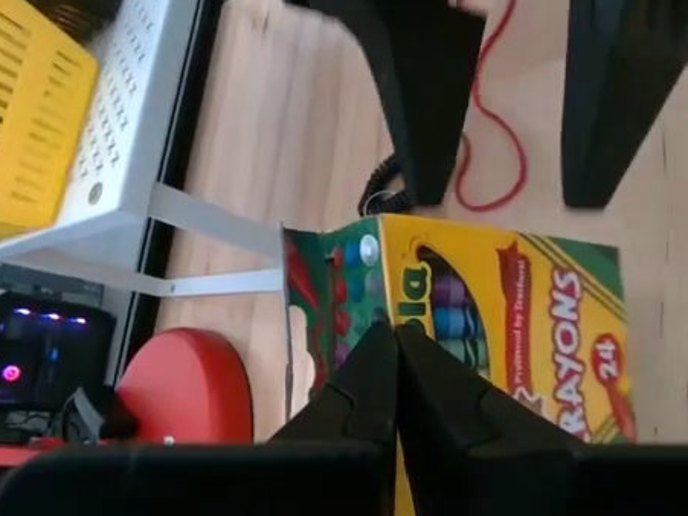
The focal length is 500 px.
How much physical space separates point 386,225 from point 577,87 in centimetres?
4.9

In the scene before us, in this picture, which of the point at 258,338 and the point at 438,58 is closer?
the point at 438,58

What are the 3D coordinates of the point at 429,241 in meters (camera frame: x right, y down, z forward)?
(0.021, -0.004, 0.119)

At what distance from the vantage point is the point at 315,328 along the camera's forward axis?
0.124 meters

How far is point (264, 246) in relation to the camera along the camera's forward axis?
0.787ft

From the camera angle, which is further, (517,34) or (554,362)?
(517,34)

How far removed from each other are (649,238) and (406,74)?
0.115 meters

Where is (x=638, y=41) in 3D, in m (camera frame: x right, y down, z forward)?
(0.058, -0.042, 0.096)

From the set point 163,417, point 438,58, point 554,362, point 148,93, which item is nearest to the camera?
point 554,362

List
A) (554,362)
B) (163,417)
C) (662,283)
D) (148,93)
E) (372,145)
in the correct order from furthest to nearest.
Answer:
(163,417)
(372,145)
(148,93)
(662,283)
(554,362)

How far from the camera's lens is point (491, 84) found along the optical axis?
25.5 cm

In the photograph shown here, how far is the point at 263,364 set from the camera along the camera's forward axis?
0.316 meters

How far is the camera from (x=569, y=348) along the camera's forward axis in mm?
137

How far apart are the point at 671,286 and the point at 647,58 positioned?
11.0cm

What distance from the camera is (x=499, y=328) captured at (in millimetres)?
126

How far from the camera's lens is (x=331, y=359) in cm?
12.0

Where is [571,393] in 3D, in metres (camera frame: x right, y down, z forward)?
(0.063, 0.037, 0.135)

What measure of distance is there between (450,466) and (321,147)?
11.54 inches

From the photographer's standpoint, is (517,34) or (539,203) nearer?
(539,203)

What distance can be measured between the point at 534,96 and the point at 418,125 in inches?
4.36

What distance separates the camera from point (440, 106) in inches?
6.29

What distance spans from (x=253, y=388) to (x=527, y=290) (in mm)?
224

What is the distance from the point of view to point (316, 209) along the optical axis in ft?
1.058
